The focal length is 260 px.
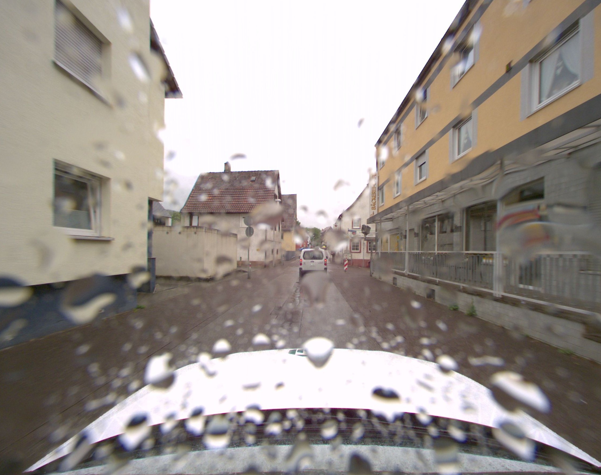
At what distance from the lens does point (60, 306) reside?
4.52 meters

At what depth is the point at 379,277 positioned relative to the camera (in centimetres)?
1361

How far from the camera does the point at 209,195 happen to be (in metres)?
26.5

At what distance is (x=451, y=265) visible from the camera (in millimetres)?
6844

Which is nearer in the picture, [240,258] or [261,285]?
[261,285]

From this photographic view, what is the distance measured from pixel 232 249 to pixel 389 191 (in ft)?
35.9

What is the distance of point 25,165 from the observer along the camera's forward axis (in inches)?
156

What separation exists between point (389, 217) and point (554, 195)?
27.8 ft

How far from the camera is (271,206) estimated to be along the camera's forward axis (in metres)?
24.6

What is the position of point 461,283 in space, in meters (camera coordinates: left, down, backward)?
(-4.03, 1.14, -6.36)

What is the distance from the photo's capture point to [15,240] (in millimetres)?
3813

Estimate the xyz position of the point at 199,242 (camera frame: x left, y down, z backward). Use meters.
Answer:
(4.85, 0.26, -12.53)

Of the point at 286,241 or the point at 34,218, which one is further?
the point at 286,241

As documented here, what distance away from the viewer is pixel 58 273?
4.41 metres

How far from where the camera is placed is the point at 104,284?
5534mm

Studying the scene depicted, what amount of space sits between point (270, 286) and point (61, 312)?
24.9ft

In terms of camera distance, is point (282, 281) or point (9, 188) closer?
point (9, 188)

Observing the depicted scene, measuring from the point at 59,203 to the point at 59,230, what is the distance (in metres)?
0.46

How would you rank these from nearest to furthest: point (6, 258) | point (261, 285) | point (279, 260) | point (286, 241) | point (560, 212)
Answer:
point (6, 258), point (560, 212), point (261, 285), point (279, 260), point (286, 241)

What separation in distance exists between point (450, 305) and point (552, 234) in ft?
8.43

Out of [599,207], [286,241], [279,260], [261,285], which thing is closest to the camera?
[599,207]

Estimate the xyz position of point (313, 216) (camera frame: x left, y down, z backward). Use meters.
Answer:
(-1.04, -1.67, -21.10)

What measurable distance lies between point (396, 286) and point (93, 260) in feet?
32.8
